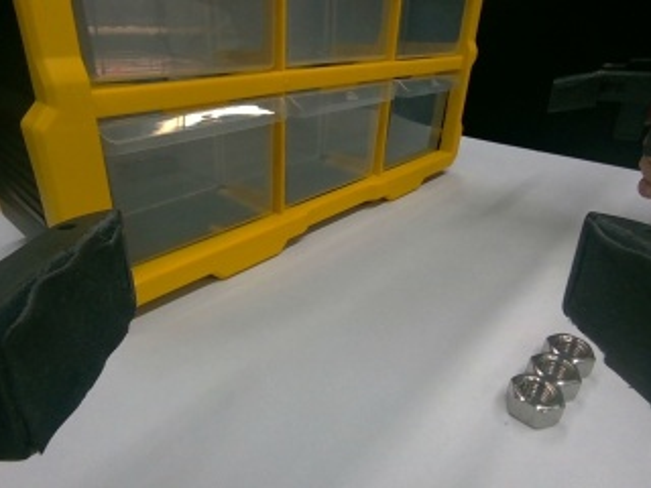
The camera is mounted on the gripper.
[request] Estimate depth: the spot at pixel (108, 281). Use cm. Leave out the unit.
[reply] 7.8
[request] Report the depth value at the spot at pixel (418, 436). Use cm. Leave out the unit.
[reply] 18.7
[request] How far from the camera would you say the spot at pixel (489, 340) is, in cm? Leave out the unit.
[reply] 24.6
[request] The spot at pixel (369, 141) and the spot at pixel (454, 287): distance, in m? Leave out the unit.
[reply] 0.148
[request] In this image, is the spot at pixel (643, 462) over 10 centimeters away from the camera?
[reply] yes
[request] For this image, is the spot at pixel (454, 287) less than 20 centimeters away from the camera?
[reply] no
